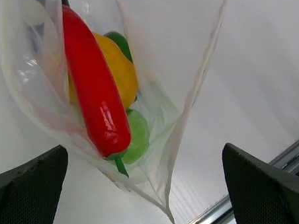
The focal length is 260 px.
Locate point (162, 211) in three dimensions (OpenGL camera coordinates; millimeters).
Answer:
(17, -129, -330)

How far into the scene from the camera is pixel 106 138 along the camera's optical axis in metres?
0.17

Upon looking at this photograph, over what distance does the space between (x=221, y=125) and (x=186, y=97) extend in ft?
0.22

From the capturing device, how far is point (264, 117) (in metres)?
0.42

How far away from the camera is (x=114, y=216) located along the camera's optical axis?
0.32 meters

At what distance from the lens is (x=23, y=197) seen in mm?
97

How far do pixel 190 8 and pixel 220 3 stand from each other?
66 mm

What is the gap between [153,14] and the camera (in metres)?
0.44

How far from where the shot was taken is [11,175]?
9.9cm

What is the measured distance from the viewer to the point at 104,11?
0.42m

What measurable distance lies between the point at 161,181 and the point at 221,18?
315 mm

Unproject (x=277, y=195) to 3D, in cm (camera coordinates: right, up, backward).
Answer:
(4.4, -2.9, -8.8)

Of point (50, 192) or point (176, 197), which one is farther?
point (176, 197)

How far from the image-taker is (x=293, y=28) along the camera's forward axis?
50.8 cm

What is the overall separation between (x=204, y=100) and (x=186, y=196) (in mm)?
148

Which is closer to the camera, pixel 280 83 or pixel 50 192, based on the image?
pixel 50 192

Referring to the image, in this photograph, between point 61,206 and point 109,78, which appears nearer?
point 109,78
